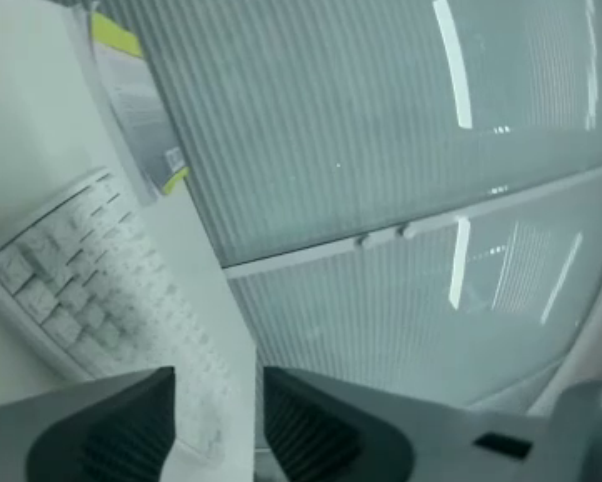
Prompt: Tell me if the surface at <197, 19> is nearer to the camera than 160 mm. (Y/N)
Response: N

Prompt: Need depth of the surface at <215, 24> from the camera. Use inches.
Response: 12.1 in

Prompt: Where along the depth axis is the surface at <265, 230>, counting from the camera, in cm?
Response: 50.2 cm

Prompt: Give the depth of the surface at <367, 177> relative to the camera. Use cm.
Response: 47.9 cm

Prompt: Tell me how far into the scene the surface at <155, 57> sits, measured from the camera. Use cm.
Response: 30.6 cm

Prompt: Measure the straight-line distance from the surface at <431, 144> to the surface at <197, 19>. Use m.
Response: 0.456 m

